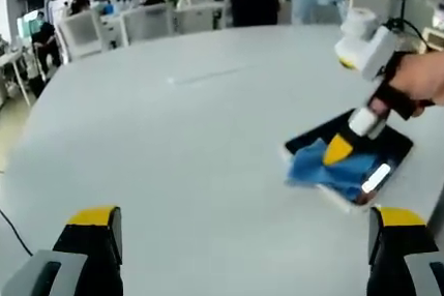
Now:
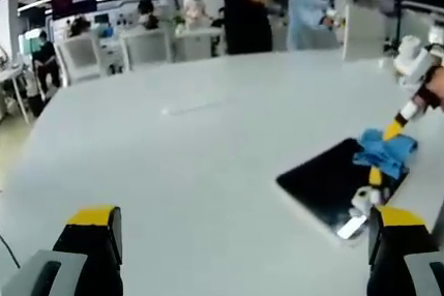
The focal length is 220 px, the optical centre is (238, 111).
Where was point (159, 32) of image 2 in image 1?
[161, 7]
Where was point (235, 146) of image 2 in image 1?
[238, 114]
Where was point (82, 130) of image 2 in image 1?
[84, 104]
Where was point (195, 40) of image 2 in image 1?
[196, 15]
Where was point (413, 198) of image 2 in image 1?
[416, 173]
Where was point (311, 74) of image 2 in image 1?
[314, 47]
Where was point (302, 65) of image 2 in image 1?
[306, 39]
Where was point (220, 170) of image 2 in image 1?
[224, 138]
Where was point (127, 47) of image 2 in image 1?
[127, 23]
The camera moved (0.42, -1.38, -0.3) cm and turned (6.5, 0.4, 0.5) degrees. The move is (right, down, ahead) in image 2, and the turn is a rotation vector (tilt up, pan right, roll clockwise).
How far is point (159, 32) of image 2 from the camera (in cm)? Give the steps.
Match in image 1: (161, 7)
Lens distortion: too large to triangulate
Depth by eye ≈ 179.7 cm
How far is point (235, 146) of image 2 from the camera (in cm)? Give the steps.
Match in image 1: (238, 114)
Lens distortion: small
Without the rotation = (238, 114) rotated by (-6.5, -0.4, -0.5) degrees = (237, 139)
Shift in y = 139 - 146 = -7 px, too small to triangulate
Depth by eye ≈ 43.4 cm
